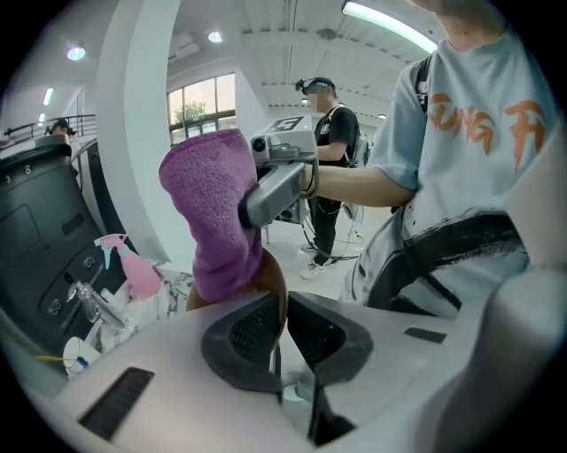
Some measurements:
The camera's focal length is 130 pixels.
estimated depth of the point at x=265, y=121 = 326.9 cm.
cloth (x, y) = x=213, y=212
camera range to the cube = Not in frame.
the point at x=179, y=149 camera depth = 6.2 cm.
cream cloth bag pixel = No cream cloth bag in view.
